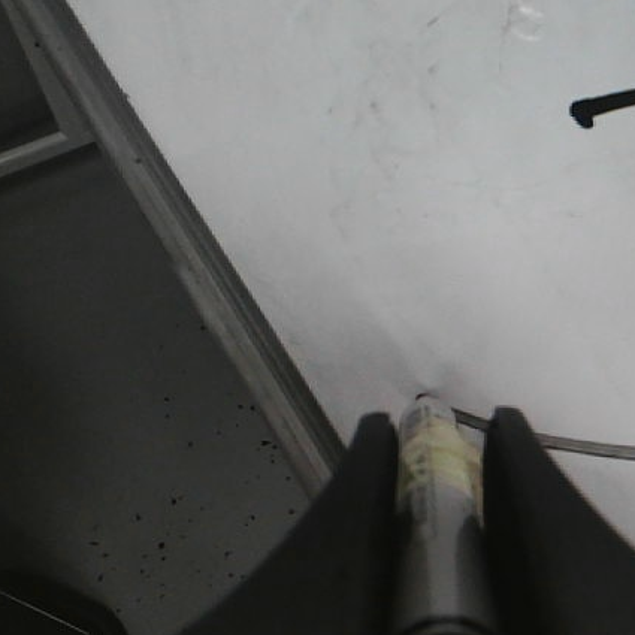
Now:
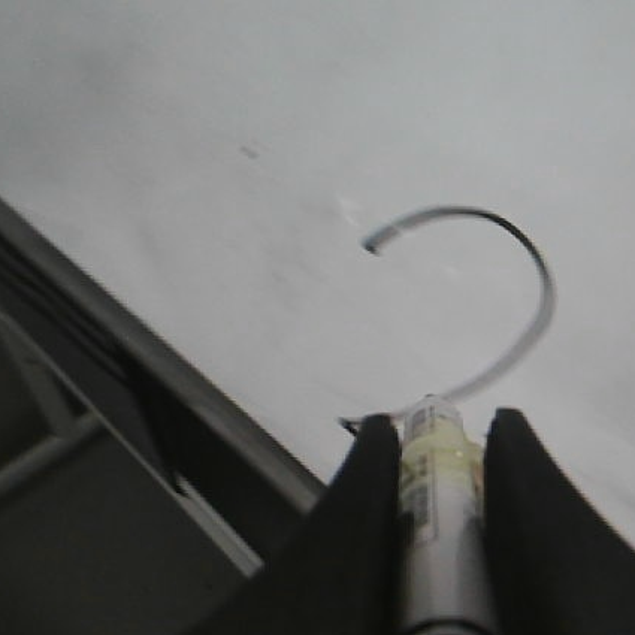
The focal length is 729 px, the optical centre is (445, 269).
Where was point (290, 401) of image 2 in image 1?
[337, 323]
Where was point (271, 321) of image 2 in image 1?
[331, 170]
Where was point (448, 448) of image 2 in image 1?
moved
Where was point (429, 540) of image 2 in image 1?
moved
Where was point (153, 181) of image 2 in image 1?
out of view
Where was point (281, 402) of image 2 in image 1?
[321, 319]
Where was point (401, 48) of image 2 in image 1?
out of view
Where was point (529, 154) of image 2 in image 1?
out of view
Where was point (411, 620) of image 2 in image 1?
on the gripper
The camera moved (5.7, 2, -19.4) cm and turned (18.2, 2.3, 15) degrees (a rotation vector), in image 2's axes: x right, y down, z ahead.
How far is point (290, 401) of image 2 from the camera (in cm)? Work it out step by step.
In image 1: (337, 323)
Lens distortion: small
Without the rotation = (337, 323) rotated by (-18.2, -2.3, -15) degrees = (348, 602)
Shift in y = 602 − 401 = 201 px
Pixels from centre = 602 − 269 = 333 px
Depth = (focal length × move down − pixels from centre × move ahead) / shift = (729 × 2 − 333 × (-19.4)) / 201 = (1458 − (-6460.2)) / 201 = 7918.2 / 201 = 39.4 cm
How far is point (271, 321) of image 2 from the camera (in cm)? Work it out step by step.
In image 1: (331, 170)
Lens distortion: small
Without the rotation = (331, 170) rotated by (-18.2, -2.3, -15) degrees = (308, 439)
Shift in y = 439 − 321 = 118 px
Pixels from centre = 439 − 269 = 170 px
Depth = (focal length × move down − pixels from centre × move ahead) / shift = (729 × 2 − 170 × (-19.4)) / 118 = (1458 − (-3298)) / 118 = 4756 / 118 = 40.3 cm
